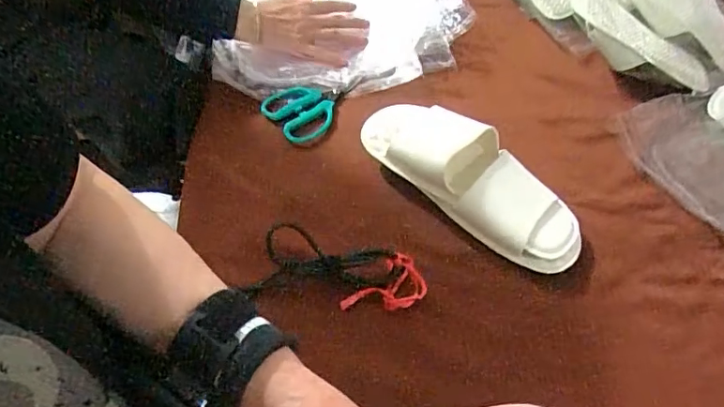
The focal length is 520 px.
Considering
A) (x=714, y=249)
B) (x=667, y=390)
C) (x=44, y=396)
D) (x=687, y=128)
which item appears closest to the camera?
(x=44, y=396)

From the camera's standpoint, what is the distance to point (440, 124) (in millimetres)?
621

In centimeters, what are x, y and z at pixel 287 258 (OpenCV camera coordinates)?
(-8.0, 5.9, 56.1)

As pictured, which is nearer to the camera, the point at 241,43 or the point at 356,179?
the point at 356,179

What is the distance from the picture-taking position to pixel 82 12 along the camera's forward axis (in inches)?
26.19

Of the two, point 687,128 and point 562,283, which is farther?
point 687,128

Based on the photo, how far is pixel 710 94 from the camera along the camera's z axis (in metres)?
0.743

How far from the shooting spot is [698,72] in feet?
2.468

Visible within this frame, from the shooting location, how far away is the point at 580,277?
0.592 metres

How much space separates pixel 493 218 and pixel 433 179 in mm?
80

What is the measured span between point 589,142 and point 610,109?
5.9 centimetres

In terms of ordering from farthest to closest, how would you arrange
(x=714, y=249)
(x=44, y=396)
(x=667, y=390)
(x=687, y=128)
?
(x=687, y=128) → (x=714, y=249) → (x=667, y=390) → (x=44, y=396)

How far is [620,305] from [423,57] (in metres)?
0.412

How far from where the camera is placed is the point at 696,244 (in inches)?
24.16

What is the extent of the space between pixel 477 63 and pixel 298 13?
0.879ft

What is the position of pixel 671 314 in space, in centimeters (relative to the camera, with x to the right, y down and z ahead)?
(33.8, 12.2, 57.3)

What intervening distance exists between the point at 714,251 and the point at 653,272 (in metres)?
0.080

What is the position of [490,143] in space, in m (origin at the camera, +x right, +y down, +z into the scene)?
(0.157, -0.074, 0.637)

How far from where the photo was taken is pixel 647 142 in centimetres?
67.6

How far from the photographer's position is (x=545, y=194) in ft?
1.996

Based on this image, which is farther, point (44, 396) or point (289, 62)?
point (289, 62)

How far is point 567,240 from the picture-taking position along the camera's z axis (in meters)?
0.581

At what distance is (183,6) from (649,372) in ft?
2.508
